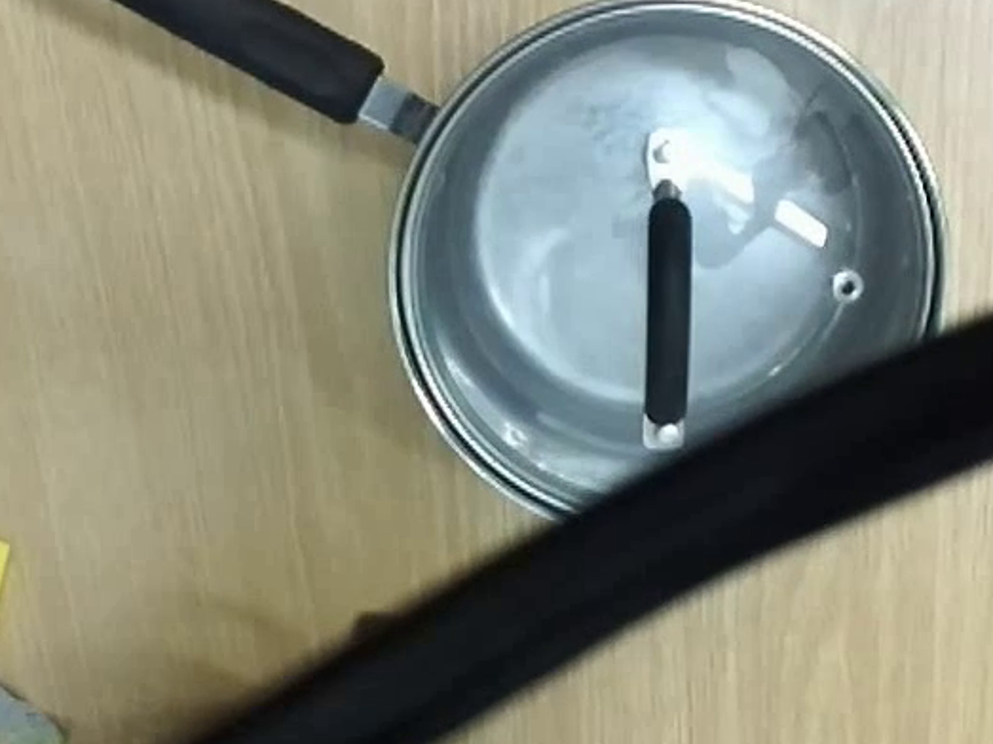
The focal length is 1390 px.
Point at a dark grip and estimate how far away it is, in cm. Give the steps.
Pixel: (667, 223)
Opposite edges: (665, 426), (671, 196)
Size in the image = √((671 − 665)² + (426 − 196)²) = 230 px
Actual size ≈ 6.5 cm
Depth = focal length × actual size ÷ size in the image = 1390 × 6.5 ÷ 230 = 39.3 cm
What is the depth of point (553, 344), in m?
0.544
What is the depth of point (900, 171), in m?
0.429
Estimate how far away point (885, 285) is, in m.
0.490
